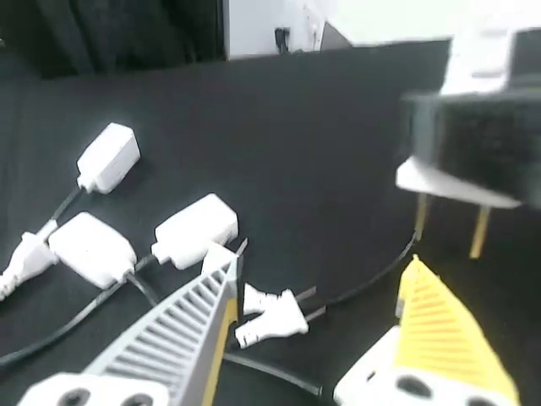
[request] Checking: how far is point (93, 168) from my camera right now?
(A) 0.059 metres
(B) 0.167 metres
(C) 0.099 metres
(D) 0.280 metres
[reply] (D) 0.280 metres
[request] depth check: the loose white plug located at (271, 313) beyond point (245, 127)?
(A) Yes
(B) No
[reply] (B) No
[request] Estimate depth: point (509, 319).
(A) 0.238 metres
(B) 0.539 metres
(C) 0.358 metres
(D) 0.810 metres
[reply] (A) 0.238 metres
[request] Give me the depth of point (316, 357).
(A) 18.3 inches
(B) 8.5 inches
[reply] (B) 8.5 inches
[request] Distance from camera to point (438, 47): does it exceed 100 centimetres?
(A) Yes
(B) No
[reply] (B) No
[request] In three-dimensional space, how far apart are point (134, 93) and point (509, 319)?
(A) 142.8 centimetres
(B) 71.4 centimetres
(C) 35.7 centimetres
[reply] (C) 35.7 centimetres
